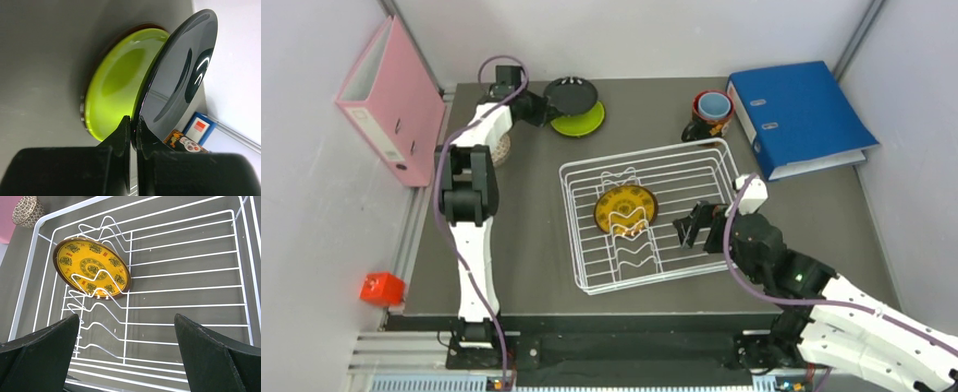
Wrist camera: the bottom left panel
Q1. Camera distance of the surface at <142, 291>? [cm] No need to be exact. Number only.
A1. 32

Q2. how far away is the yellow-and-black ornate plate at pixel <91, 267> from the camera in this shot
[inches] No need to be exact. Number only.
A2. 12

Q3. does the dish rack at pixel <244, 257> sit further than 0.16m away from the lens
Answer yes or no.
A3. Yes.

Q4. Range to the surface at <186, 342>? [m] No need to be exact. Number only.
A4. 0.12

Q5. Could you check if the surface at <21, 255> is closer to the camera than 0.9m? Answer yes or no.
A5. Yes.

